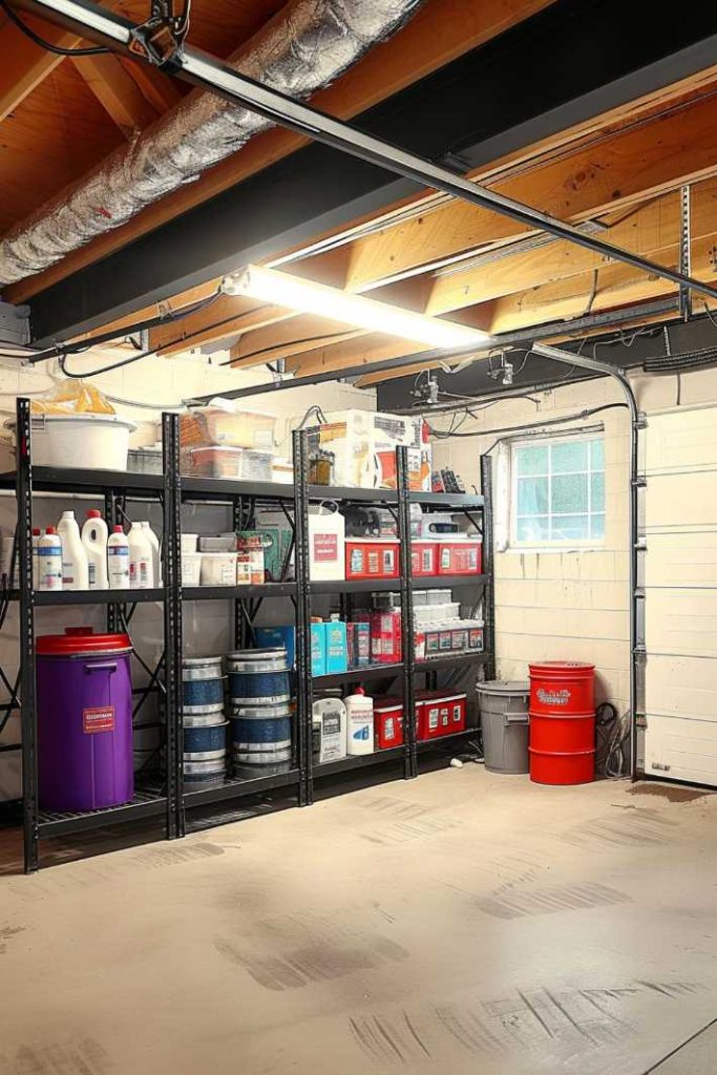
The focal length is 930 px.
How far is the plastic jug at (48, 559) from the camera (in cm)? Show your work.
Edges: (49, 527), (50, 591)
Physical size ≈ 30.9 cm
Apparent size = √((50 - 49)² + (591 - 527)²) = 64 px
Distance from the camera = focal length × physical size / apparent size = 930 × 30.9 / 64 = 449.0 cm
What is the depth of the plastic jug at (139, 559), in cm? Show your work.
Edges: (138, 522), (142, 589)
Physical size ≈ 35.7 cm
Apparent size = √((142 - 138)² + (589 - 522)²) = 67 px
Distance from the camera = focal length × physical size / apparent size = 930 × 35.7 / 67 = 495.5 cm
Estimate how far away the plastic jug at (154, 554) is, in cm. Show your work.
Edges: (146, 521), (159, 586)
Physical size ≈ 36.3 cm
Apparent size = √((159 - 146)² + (586 - 521)²) = 66 px
Distance from the camera = focal length × physical size / apparent size = 930 × 36.3 / 66 = 511.5 cm
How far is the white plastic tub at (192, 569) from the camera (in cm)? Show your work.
Edges: (191, 553), (191, 587)
Physical size ≈ 18.9 cm
Apparent size = 587 - 553 = 34 px
Distance from the camera = focal length × physical size / apparent size = 930 × 18.9 / 34 = 517.0 cm
